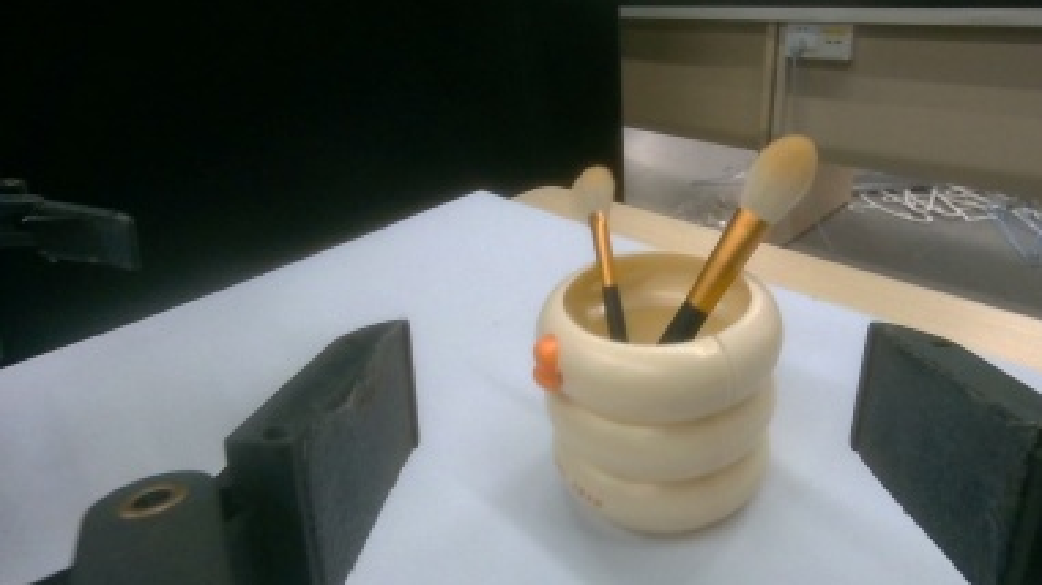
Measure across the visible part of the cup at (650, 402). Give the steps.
Real size ≈ 12.5 cm
Endpoints: (637, 528), (667, 256)
Size in the image = √((667 - 637)² + (528 - 256)²) = 274 px
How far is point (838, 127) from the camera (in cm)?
159.2
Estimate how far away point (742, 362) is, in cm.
22.3
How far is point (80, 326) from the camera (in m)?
0.471
